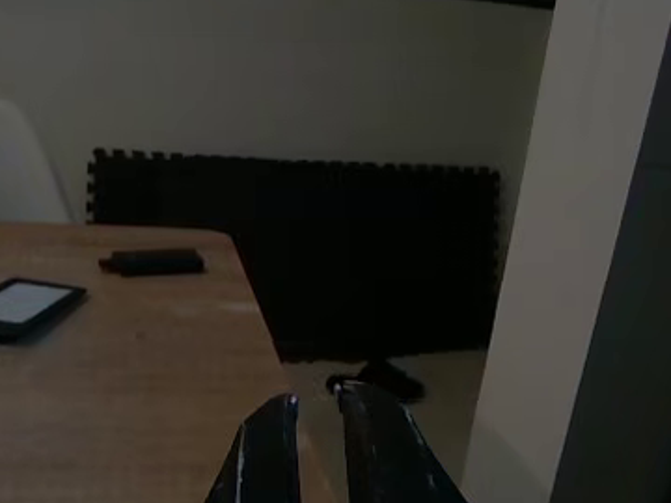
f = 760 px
Between the spot at pixel (49, 310) and the spot at pixel (502, 382), the one that lies farther from the camera is the spot at pixel (502, 382).
By my estimate, the spot at pixel (602, 224) is 0.657 m from the camera.
From where the picture was taken, the spot at pixel (99, 263) is about 0.647 m away.
By my estimate, the spot at pixel (580, 371) is 0.684 m from the camera.
The camera is separated from the spot at pixel (159, 330) by 0.537 m.
